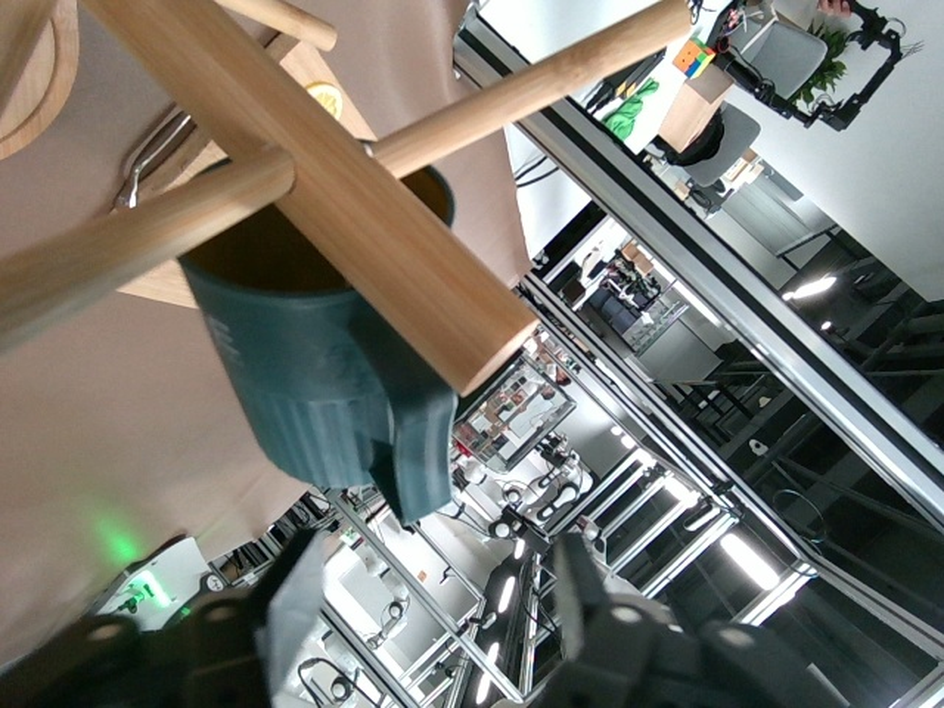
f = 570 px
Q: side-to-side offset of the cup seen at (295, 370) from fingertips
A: left 0.038 metres
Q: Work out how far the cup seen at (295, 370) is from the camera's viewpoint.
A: 0.152 metres
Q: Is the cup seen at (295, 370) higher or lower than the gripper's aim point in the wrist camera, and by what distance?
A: up 0.060 metres
